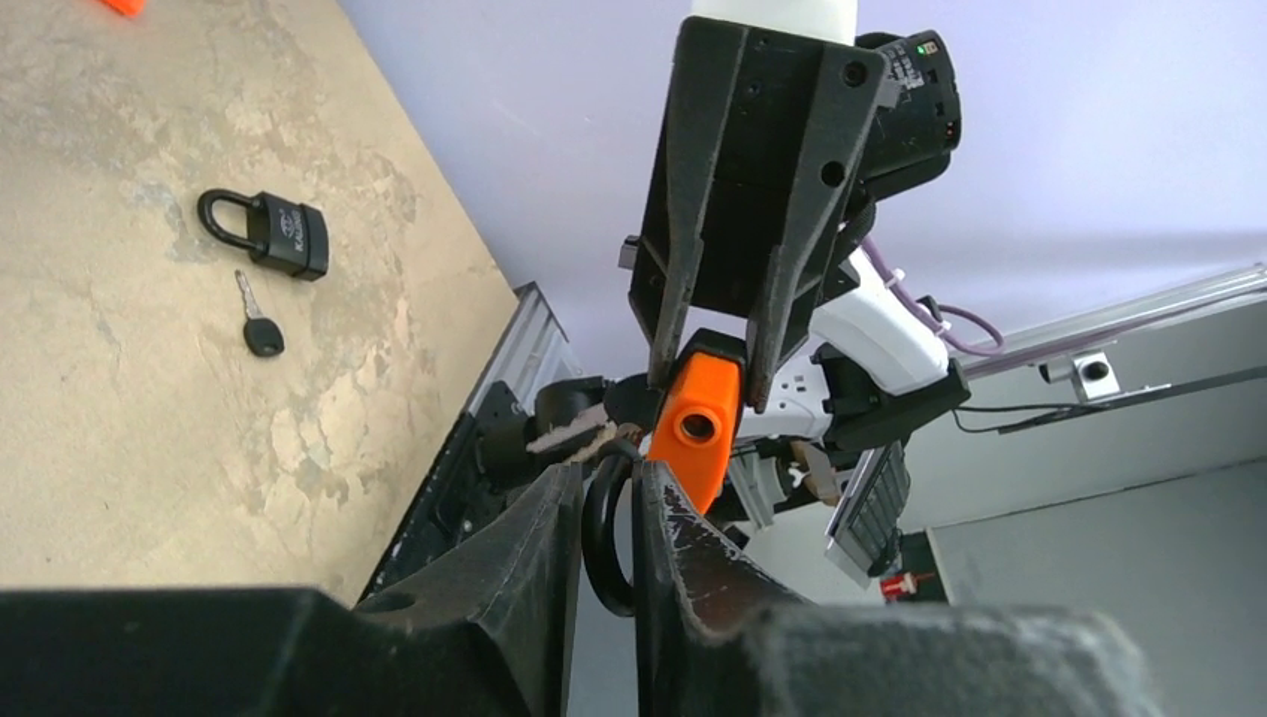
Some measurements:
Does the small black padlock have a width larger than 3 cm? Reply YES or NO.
YES
